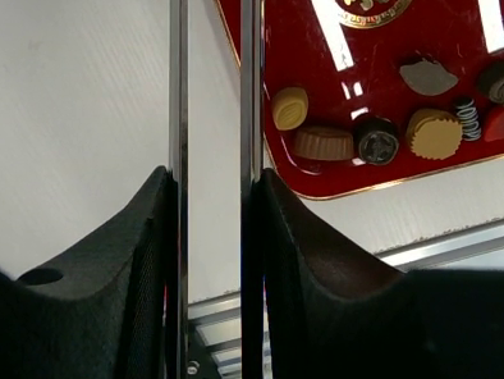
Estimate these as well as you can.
Width across the chocolate located at (376, 133), please.
About 2.5 cm.
Calculate the distance from the chocolate located at (376, 133) to the glossy red tray located at (482, 8).
Roughly 9.0 cm.
From where this photo was taken, how far away is the chocolate located at (376, 133)?
Roughly 29.4 cm.
